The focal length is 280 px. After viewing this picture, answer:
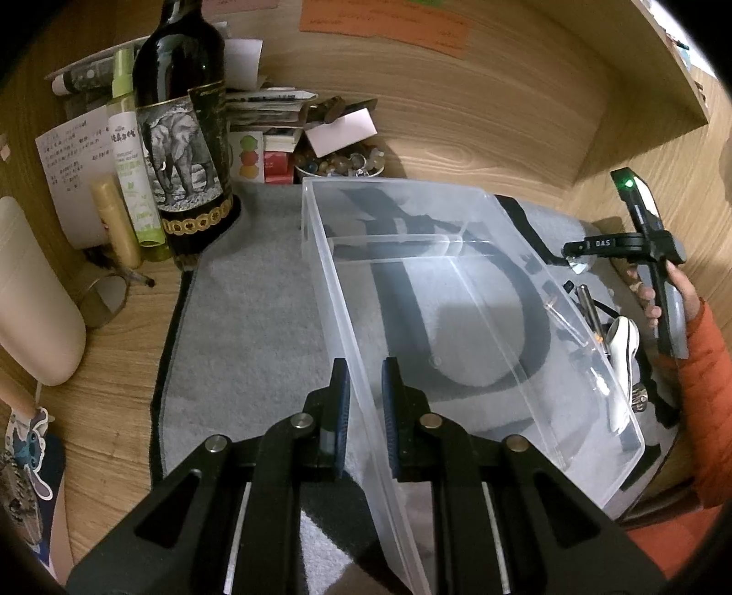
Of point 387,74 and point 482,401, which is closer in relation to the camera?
point 482,401

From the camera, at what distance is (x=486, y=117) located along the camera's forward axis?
0.328 metres

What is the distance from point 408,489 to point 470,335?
131 millimetres

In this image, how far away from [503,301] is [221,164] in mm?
266

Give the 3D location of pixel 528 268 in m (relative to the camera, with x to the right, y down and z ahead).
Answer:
(0.131, -0.022, 0.200)

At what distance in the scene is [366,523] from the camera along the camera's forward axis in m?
0.119

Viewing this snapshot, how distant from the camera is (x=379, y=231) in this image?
9.40 inches

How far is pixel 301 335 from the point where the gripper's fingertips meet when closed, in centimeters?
7.9

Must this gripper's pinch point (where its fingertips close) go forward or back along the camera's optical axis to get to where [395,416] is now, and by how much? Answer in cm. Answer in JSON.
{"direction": "back", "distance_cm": 5.0}

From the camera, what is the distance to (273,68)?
0.794 feet

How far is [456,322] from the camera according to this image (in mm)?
224

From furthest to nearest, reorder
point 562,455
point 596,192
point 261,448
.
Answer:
point 596,192
point 562,455
point 261,448

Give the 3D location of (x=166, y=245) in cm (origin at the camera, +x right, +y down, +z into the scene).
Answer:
(-19.6, -5.0, 22.2)

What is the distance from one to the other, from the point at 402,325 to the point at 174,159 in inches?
8.18

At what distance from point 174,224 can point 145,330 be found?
91 millimetres

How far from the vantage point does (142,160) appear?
0.152 m

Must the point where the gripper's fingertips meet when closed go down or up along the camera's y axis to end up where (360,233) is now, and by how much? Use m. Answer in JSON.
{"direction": "up", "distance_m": 0.088}

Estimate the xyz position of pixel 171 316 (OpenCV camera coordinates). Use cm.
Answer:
(-16.3, 1.7, 19.4)

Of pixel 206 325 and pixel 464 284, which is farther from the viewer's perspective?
pixel 464 284

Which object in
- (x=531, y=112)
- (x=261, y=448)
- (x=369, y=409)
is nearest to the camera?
(x=261, y=448)

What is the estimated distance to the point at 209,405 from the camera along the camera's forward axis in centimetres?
14.9

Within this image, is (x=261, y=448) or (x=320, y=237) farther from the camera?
(x=320, y=237)

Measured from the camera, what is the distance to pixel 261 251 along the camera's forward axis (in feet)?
0.768

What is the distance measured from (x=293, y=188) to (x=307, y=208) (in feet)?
0.342

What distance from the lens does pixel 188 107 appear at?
12.1 cm

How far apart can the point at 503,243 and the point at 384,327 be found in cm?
12.6

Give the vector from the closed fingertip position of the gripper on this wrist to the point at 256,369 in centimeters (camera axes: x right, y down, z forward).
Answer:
(-7.2, 1.4, 4.2)
